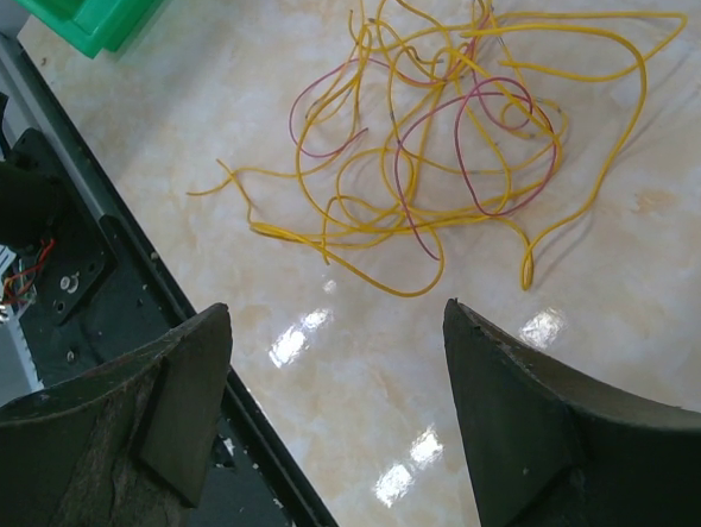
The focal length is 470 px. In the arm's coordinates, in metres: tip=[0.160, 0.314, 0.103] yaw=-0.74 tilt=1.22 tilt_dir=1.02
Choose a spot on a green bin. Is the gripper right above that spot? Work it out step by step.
Green bin: at (93, 2)
Going straight down, the gripper lands at: (424, 343)
Error right in the picture ≈ -0.241 m
Error up in the picture ≈ 0.267 m
Picture right, in the arm's axes = (cos(yaw), sin(yaw)) = (cos(-0.74), sin(-0.74)) = (0.738, -0.674)
Picture up, in the arm's axes = (-sin(yaw), cos(yaw)) = (0.674, 0.738)
Move = error right × picture right + error up × picture up = -0.241 × (0.738, -0.674) + 0.267 × (0.674, 0.738) = (0.002, 0.359) m
New position = tip + move = (0.160, 0.314) + (0.002, 0.359) = (0.162, 0.673) m
Distance to move = √(0.002² + 0.359²) = 0.359 m
Lined up (within 0.02 m)? 0.359 ≥ 0.02, so no
